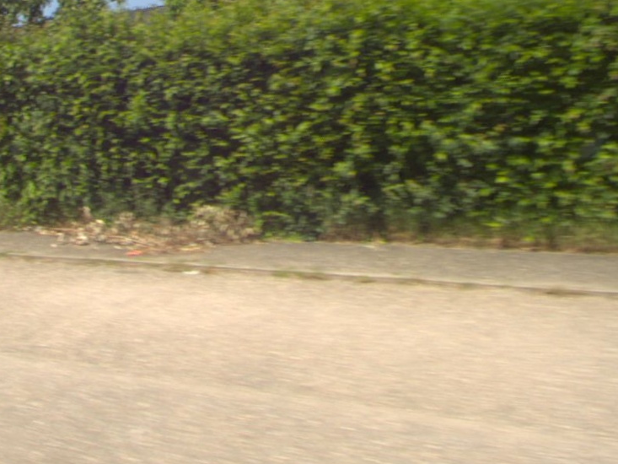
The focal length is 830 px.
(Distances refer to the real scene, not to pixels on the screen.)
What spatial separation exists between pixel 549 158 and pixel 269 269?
8.77ft

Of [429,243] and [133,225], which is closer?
[429,243]

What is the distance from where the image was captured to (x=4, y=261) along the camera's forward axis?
797cm

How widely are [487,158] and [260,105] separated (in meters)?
2.22

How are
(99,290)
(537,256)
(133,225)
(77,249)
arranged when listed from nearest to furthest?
(99,290), (537,256), (77,249), (133,225)

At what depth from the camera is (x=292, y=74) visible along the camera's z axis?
835 cm

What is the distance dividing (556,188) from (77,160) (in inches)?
199

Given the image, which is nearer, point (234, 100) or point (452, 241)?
point (452, 241)

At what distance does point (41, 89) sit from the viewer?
944cm

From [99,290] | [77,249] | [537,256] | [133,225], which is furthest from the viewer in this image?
[133,225]

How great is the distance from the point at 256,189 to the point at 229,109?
86 centimetres

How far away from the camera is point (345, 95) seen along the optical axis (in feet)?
27.1

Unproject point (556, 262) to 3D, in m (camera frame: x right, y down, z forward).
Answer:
(1.99, 0.22, 7.52)

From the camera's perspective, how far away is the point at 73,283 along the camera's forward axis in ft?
22.8

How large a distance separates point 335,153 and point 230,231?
1.28 metres

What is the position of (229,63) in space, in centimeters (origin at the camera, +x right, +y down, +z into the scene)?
(-83, -169, 861)

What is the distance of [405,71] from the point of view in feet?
26.6

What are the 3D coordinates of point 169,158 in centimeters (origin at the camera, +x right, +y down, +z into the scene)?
(-149, -75, 879)

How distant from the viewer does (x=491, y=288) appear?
6.47 meters

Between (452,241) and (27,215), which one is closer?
(452,241)

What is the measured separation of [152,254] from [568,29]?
422 cm

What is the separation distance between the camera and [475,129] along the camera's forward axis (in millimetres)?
7877

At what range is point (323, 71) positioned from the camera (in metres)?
8.39
